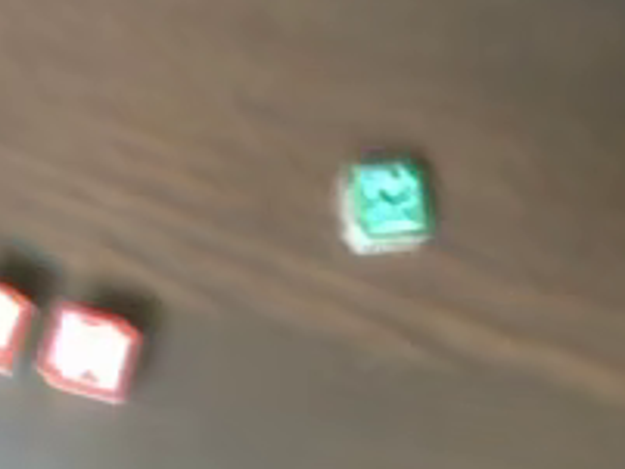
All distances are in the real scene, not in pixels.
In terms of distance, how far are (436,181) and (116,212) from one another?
0.146 meters

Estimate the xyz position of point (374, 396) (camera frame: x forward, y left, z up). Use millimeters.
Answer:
(441, -27, -71)

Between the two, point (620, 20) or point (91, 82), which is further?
point (620, 20)

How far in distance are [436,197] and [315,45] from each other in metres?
0.090

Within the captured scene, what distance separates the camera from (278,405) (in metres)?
0.435

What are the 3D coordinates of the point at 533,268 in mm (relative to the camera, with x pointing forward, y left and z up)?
(463, -101, -16)

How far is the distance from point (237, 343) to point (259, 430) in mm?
39

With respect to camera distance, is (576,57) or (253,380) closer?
(253,380)

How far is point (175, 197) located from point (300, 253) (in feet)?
0.198

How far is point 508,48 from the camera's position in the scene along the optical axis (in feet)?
1.591

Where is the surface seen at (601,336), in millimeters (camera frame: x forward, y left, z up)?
(461, -132, -47)

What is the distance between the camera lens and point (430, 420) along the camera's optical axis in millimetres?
442

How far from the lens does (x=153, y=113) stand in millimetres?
454

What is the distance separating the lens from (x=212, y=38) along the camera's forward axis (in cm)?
46.6

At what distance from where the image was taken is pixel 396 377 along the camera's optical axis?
444 mm

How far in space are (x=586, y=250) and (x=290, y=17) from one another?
17.5cm

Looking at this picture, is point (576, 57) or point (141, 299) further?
point (576, 57)

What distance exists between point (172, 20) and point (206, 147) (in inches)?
2.47

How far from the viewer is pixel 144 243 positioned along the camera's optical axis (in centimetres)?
44.2

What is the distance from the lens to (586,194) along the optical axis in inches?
18.68

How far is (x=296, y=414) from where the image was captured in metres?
0.435
